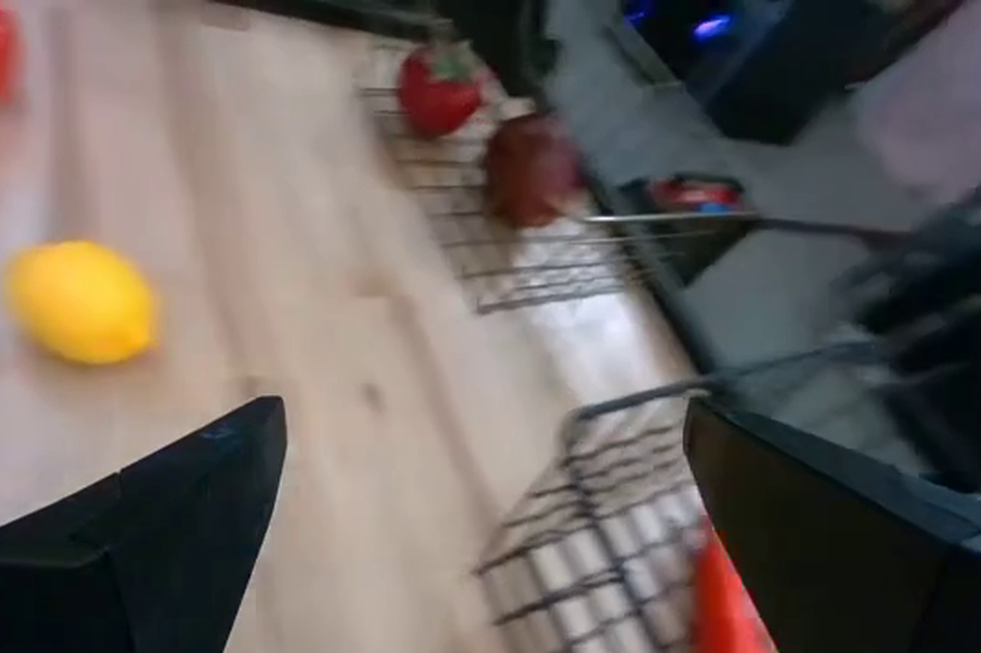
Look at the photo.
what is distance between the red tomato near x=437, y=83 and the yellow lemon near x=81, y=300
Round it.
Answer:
30 centimeters
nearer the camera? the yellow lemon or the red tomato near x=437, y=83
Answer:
the yellow lemon
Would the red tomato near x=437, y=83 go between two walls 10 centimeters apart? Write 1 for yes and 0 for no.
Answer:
1
